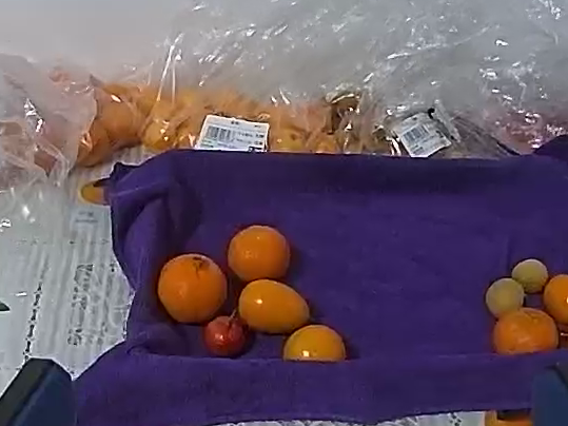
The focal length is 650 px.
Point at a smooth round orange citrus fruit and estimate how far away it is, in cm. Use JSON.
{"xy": [188, 287], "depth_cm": 37.8}
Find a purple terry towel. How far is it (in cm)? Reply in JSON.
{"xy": [398, 249], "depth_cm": 47.1}
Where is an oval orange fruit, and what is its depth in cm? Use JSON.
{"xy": [527, 329], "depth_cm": 37.3}
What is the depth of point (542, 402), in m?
0.109
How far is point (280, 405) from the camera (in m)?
0.339
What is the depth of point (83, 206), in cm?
48.4
